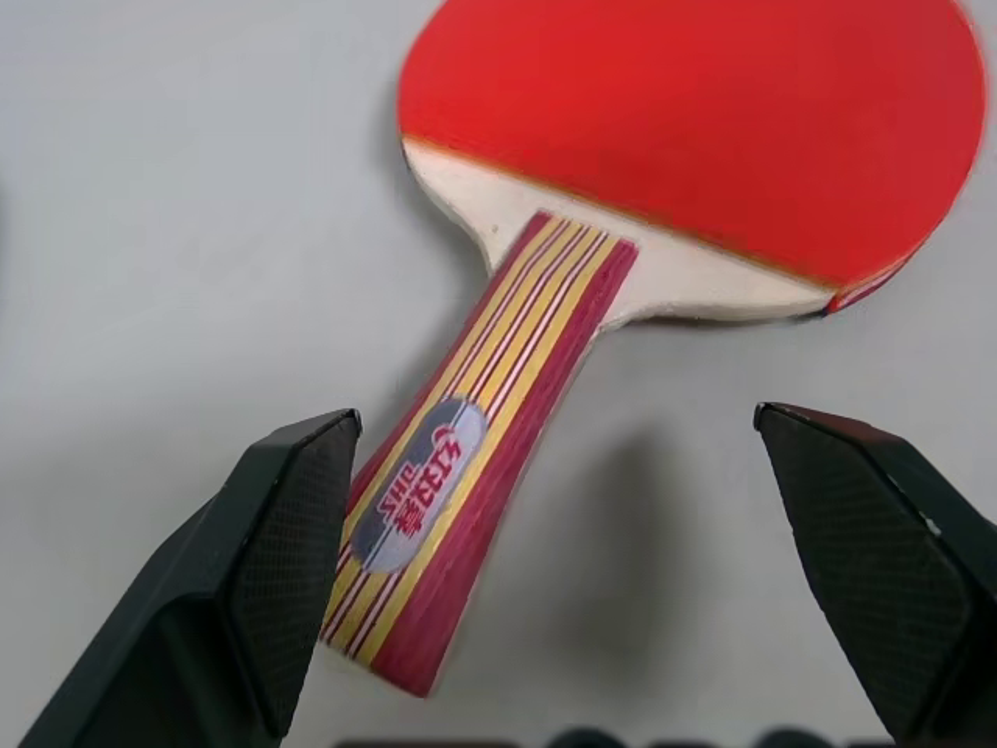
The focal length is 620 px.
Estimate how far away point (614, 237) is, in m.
0.129
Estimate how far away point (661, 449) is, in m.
0.124
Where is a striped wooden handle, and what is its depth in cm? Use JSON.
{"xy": [430, 497], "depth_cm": 10.3}
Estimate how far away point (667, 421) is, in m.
0.126
